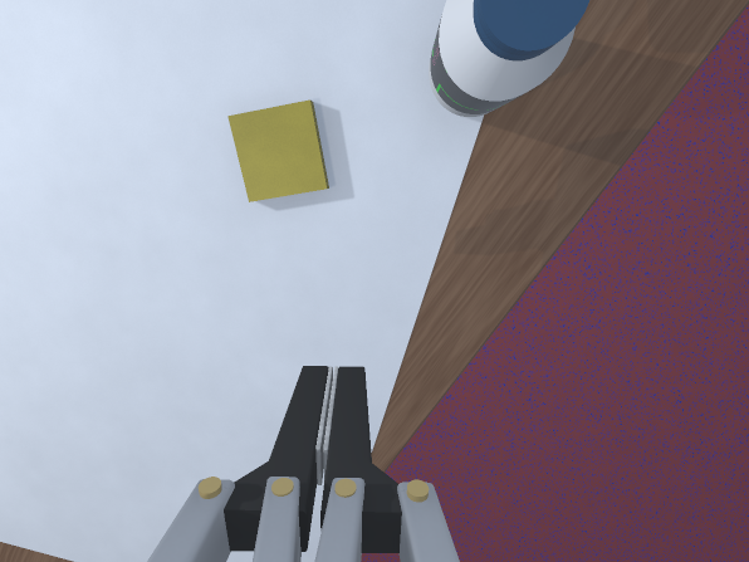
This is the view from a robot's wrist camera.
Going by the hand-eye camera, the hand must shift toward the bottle up.
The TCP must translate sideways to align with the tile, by 3.7 cm to the left.
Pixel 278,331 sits 13.9 cm from the gripper's fingertips.
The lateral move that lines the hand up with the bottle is 5.0 cm to the right.
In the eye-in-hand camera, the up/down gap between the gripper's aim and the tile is 6.5 cm up.
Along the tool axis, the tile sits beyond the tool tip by 12.3 cm.
